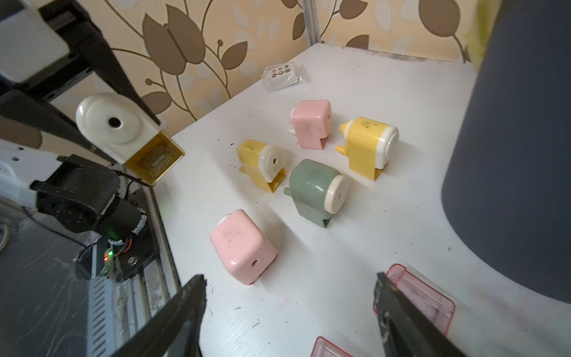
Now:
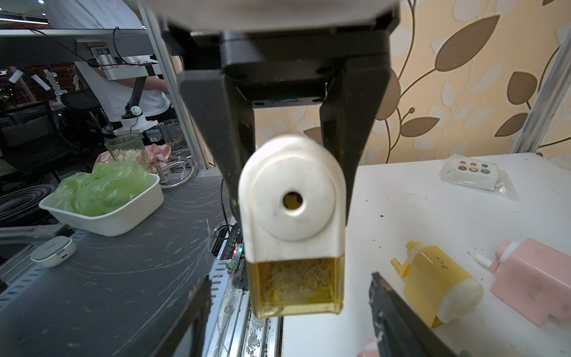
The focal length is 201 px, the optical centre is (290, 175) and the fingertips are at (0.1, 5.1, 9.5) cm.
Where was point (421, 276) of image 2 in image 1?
[248, 164]
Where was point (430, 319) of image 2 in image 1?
[267, 186]
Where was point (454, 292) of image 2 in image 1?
[261, 160]
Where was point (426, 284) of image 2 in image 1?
[252, 166]
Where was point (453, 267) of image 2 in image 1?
[257, 145]
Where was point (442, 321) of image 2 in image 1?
[270, 181]
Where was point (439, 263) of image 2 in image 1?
[250, 148]
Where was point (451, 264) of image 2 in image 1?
[256, 144]
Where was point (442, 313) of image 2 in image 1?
[266, 177]
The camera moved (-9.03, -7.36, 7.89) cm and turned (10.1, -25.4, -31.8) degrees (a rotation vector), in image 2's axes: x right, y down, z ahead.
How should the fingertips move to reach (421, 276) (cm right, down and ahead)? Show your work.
Same point in image 1: (248, 164)
Lens distortion: small
With the camera's turn undone = (248, 164) rotated by (-10.1, 25.4, 31.8) degrees = (337, 202)
Parallax in x = 337 − 421 = -84 px
Pixels from centre = 337 − 290 = 47 px
Depth = (focal length × move right − pixels from centre × move ahead) / parallax = (201 × (-9.03) − 47 × 7.89) / (-84) = (-1815.03 − 370.83) / (-84) = -2185.86 / (-84) = 26.0 cm
Right of the camera ≈ 17.0 cm
Down from the camera ≈ 12.4 cm
From the fingertips = (right, down, depth) − fingertips = (17.0, 12.4, 26.0) − (0.1, 5.1, 9.5) = (16.9, 7.3, 16.5) cm
Between the fingers? no
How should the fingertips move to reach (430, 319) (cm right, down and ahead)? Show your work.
Same point in image 1: (267, 186)
Lens distortion: small
With the camera's turn undone = (267, 186) rotated by (-10.1, 25.4, 31.8) degrees = (342, 233)
Parallax in x = 342 − 430 = -88 px
Pixels from centre = 342 − 290 = 52 px
Depth = (focal length × move right − pixels from centre × move ahead) / parallax = (201 × (-9.03) − 52 × 7.89) / (-88) = (-1815.03 − 410.28) / (-88) = -2225.31 / (-88) = 25.3 cm
Right of the camera ≈ 17.7 cm
Down from the camera ≈ 17.0 cm
From the fingertips = (right, down, depth) − fingertips = (17.7, 17.0, 25.3) − (0.1, 5.1, 9.5) = (17.6, 11.9, 15.8) cm
Between the fingers? no
